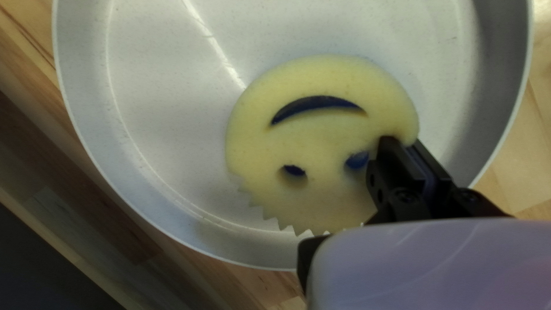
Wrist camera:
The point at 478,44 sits 6.5 in from the camera.
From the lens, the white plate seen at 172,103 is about 7.7 in away.
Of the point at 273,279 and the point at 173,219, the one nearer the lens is the point at 173,219.
